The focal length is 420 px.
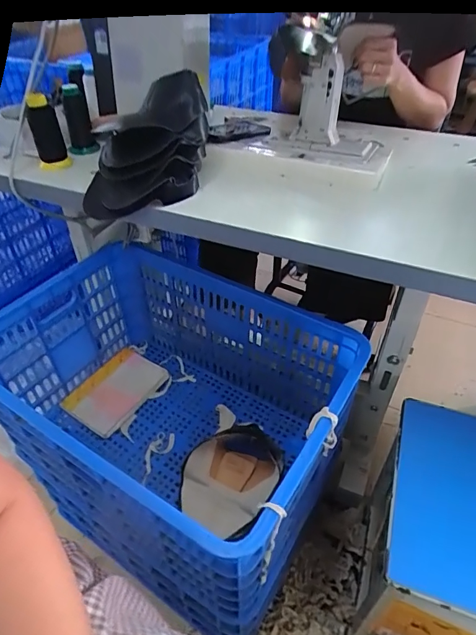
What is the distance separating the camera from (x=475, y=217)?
2.612 feet

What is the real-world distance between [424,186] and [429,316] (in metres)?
0.779

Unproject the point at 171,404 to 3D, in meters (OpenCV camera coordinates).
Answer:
(-0.151, 0.196, 0.954)

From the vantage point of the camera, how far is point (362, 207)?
0.799 metres

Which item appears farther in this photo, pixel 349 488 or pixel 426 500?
pixel 349 488

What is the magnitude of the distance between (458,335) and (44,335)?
1272 mm

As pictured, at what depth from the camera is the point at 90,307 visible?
925 millimetres

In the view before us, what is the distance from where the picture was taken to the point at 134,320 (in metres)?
1.068

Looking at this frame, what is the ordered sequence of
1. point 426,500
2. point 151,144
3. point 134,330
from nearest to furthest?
point 151,144 < point 426,500 < point 134,330

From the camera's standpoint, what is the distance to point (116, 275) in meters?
0.995

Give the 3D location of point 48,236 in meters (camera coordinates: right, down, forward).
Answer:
(-0.525, -0.223, 1.162)

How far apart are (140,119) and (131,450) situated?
63.4 cm

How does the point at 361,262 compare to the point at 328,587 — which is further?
the point at 328,587

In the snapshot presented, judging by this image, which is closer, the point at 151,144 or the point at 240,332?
the point at 151,144

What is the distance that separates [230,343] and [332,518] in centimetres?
50.9

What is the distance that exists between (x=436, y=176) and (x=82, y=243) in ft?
2.598

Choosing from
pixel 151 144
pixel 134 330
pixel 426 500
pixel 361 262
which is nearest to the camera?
pixel 361 262

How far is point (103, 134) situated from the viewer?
0.930 meters

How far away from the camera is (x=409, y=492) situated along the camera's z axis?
80.4 centimetres

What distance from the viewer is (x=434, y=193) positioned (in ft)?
2.502

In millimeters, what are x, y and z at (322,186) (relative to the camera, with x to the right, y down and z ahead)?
(159, -246, 792)

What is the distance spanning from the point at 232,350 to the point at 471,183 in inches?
21.84

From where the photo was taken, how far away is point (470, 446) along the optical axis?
0.744 m
